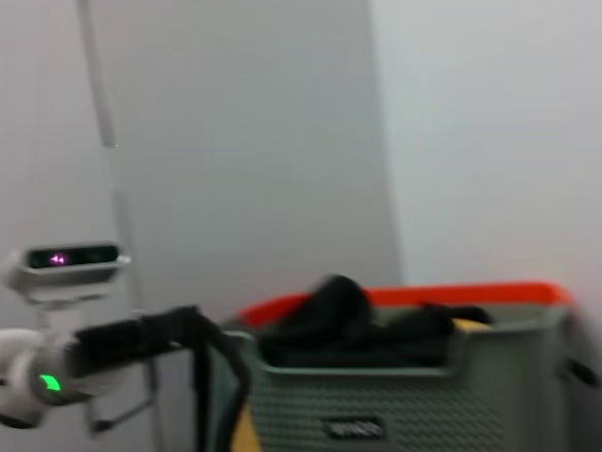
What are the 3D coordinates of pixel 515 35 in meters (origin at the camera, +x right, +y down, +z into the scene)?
(0.244, -0.217, 0.721)

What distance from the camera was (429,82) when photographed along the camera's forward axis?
2.821 feet

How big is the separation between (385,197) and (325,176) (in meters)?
0.096

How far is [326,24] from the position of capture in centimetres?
87.3

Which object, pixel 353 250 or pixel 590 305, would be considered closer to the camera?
pixel 590 305

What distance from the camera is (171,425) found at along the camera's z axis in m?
0.816

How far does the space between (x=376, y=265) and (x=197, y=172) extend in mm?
283

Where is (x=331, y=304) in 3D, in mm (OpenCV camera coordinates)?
(31, 81, 644)

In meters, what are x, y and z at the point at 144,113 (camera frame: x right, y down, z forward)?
(-0.196, -0.141, 0.799)

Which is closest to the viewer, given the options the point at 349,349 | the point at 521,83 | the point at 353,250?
the point at 349,349

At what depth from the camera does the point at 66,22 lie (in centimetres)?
77.2

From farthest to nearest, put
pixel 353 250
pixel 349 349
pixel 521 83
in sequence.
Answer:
pixel 353 250, pixel 521 83, pixel 349 349

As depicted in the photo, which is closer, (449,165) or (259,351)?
(259,351)

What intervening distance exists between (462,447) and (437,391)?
0.056m

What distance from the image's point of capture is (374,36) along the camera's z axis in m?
0.931

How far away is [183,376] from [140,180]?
0.848 feet

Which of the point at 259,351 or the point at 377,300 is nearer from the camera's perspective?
the point at 259,351

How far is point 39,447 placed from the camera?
0.779 meters

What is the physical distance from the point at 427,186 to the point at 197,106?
33.8cm

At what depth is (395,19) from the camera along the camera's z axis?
2.964ft

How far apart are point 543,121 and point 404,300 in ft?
0.865

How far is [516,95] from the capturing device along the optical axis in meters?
0.731

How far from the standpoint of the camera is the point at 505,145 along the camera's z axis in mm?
755
